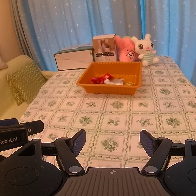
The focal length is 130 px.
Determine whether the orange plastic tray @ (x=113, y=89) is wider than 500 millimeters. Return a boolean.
false

